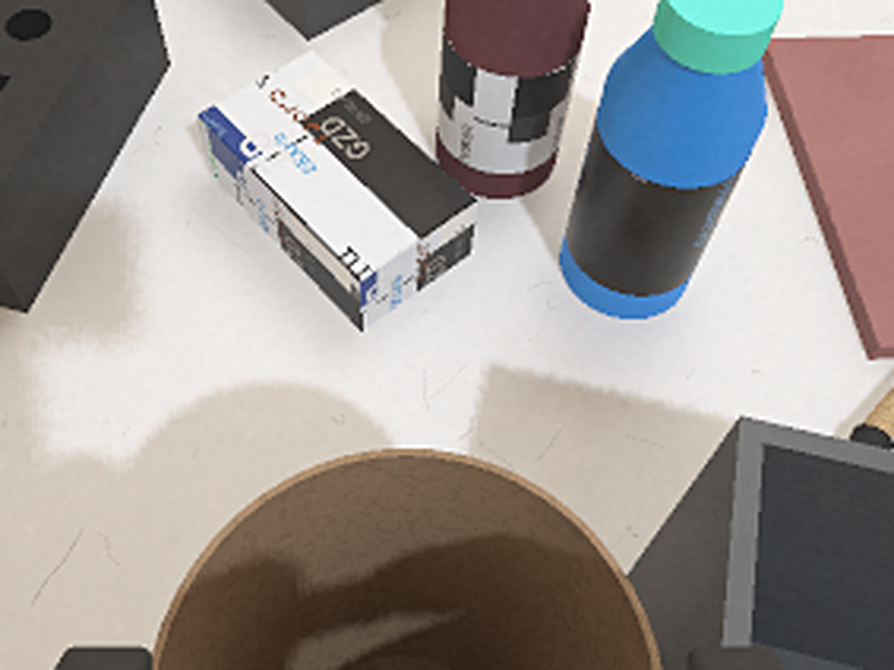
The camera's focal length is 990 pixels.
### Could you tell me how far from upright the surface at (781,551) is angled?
About 0 deg

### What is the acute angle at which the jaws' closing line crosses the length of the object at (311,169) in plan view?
About 49 deg

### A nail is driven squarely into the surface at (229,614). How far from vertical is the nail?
About 86 deg

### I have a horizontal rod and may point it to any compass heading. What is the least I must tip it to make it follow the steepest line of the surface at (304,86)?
About 0 deg

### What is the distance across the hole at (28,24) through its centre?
About 1.5 cm

